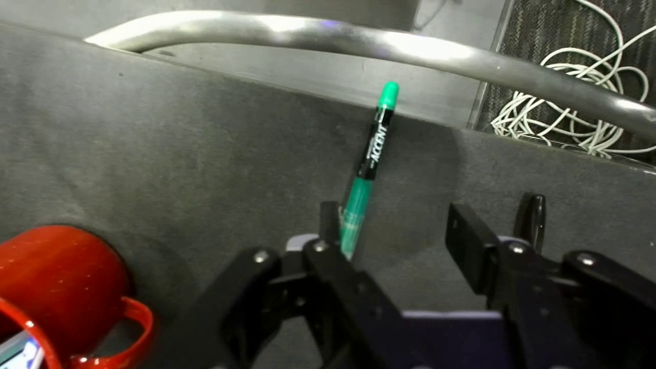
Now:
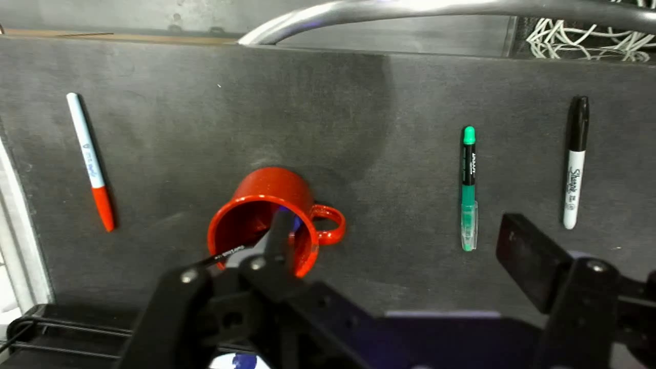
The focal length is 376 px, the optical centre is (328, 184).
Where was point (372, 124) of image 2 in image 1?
[230, 185]
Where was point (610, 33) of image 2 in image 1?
[571, 131]
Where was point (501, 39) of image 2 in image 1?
[465, 117]
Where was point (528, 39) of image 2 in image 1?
[492, 122]
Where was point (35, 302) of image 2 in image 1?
out of view
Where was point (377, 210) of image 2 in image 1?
hidden
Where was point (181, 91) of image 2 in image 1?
out of view
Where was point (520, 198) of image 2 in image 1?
hidden
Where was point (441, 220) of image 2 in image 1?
hidden
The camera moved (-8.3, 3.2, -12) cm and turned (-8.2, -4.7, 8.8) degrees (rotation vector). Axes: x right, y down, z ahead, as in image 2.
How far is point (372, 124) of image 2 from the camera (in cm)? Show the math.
Same point in image 1: (230, 185)
Lens distortion: small
Without the rotation = (230, 185) rotated by (8.2, 4.7, -8.8) degrees = (259, 144)
Parallax in x = 259 − 372 = -113 px
Pixels from centre = 259 − 328 = -69 px
Depth = (focal length × move right − pixels from centre × move ahead) ÷ parallax = (376 × (-8.3) − (-69) × (-12)) ÷ (-113) = (-3120.8 − 828) ÷ (-113) = -3948.8 ÷ (-113) = 34.9 cm
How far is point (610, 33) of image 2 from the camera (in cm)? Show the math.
Same point in image 1: (571, 131)
Lens distortion: small
Without the rotation = (571, 131) rotated by (8.2, 4.7, -8.8) degrees = (612, 26)
Parallax in y = 26 − 33 = -7 px, too small to triangulate
Estimated depth ≈ 107.4 cm
